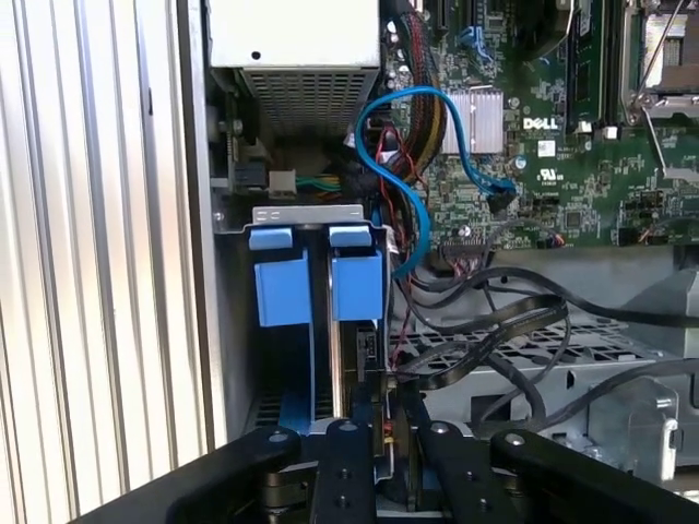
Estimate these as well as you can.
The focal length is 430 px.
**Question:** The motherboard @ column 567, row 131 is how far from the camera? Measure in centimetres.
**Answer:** about 31.8 cm

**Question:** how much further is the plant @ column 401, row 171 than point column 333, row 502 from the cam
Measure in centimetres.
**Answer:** no plant in view

